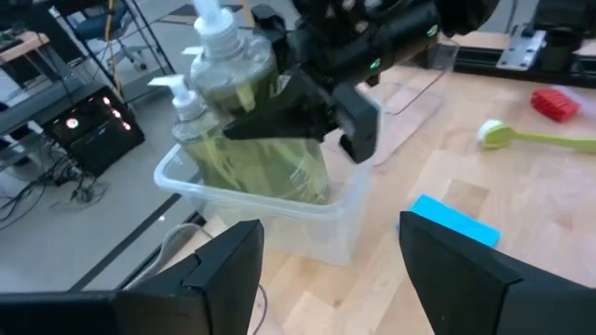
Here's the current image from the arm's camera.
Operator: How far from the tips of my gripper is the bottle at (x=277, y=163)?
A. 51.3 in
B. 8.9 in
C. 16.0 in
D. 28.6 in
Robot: B
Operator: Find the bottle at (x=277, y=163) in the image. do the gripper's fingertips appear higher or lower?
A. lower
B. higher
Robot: A
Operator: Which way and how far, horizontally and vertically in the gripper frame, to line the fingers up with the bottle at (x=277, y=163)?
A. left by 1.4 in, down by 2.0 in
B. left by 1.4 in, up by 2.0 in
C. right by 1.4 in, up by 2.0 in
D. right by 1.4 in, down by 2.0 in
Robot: A
